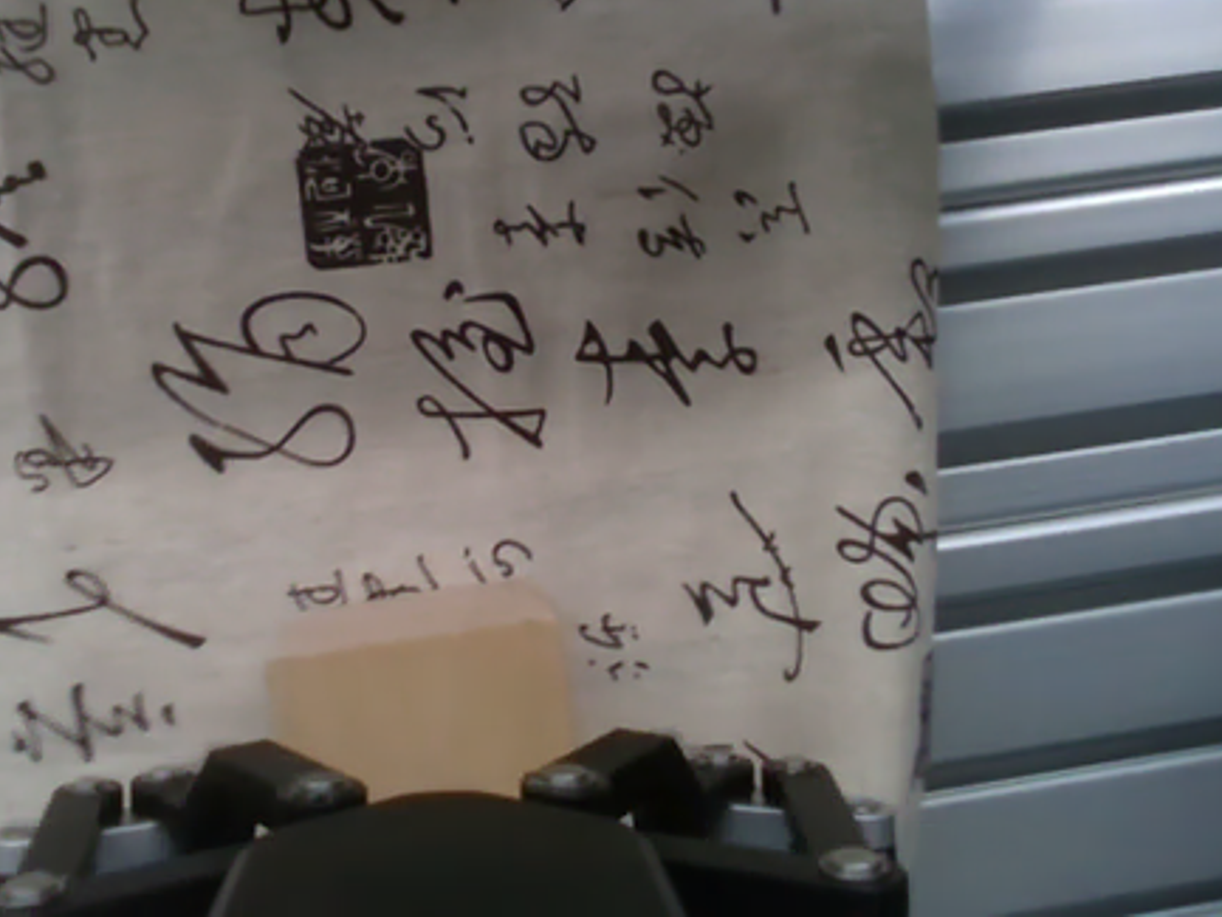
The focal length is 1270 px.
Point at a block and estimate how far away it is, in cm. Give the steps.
Position in the image: (416, 678)
Edge pixels: (273, 719), (566, 680)
Apparent size = √((566 - 273)² + (719 - 680)²) = 296 px
Physical size ≈ 5.8 cm
Distance = focal length × physical size / apparent size = 1270 × 5.8 / 296 = 24.9 cm
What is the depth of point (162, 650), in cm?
30.3
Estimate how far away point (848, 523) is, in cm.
30.1
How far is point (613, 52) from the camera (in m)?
0.311
